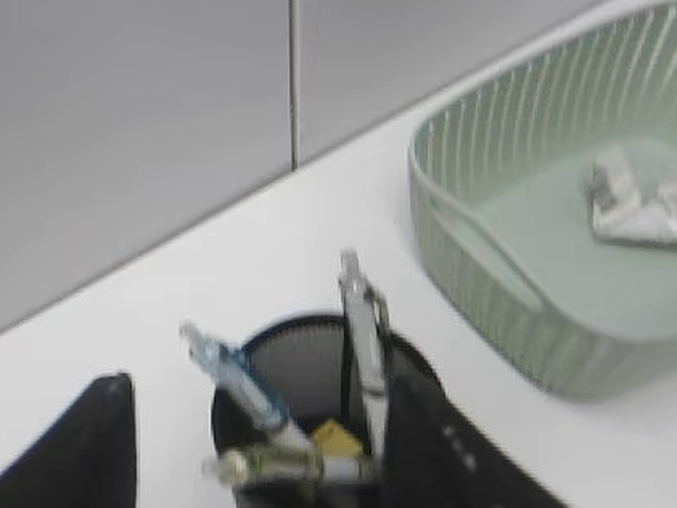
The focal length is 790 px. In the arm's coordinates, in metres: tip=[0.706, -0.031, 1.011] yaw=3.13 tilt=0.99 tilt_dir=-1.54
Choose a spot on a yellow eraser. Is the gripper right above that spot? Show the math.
Yellow eraser: at (332, 438)
Going straight down, the gripper lands: below the picture
Gap right in the picture ≈ 0.022 m
Gap up in the picture ≈ 0.078 m
Picture right, in the arm's axes = (cos(yaw), sin(yaw)) = (cos(3.13), sin(3.13)) = (-1.000, 0.012)
Picture up, in the arm's axes = (-sin(yaw), cos(yaw)) = (-0.012, -1.000)
Move = gap right · picture right + gap up · picture up = 0.022 · (-1.000, 0.012) + 0.078 · (-0.012, -1.000) = (-0.023, -0.078) m
New position = tip + move = (0.706, -0.031) + (-0.023, -0.078) = (0.683, -0.109) m
Distance to move = √((-0.023)² + (-0.078)²) = 0.081 m
Lined up (within 0.02 m)? 0.081 ≥ 0.02, so no
